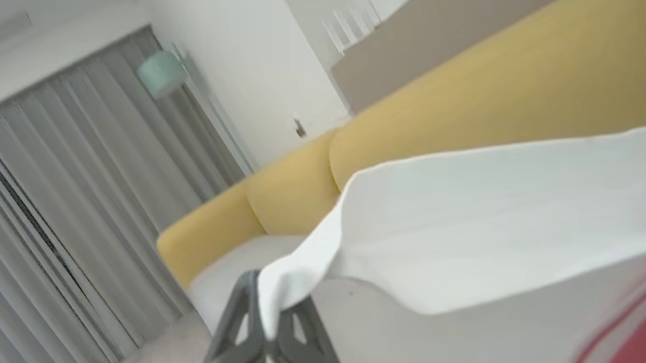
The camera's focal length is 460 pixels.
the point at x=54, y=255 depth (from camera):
3.128 m
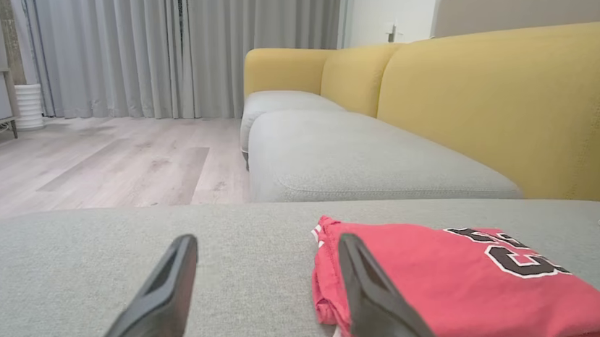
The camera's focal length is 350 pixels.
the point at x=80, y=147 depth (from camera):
2.313 m
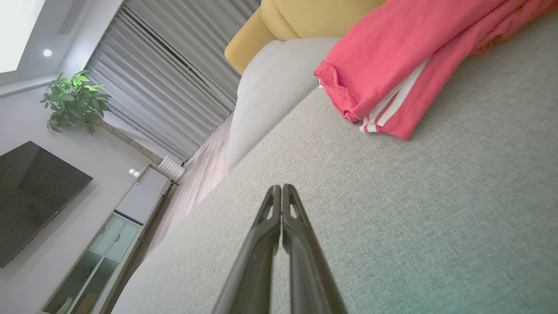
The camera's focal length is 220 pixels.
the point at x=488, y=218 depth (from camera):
0.115 m
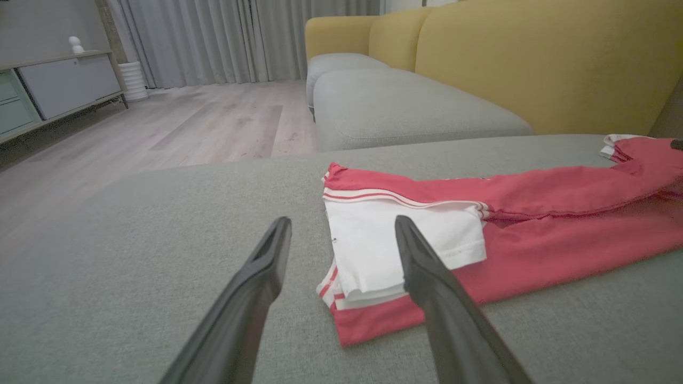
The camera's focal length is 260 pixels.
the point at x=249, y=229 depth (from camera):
0.271 m
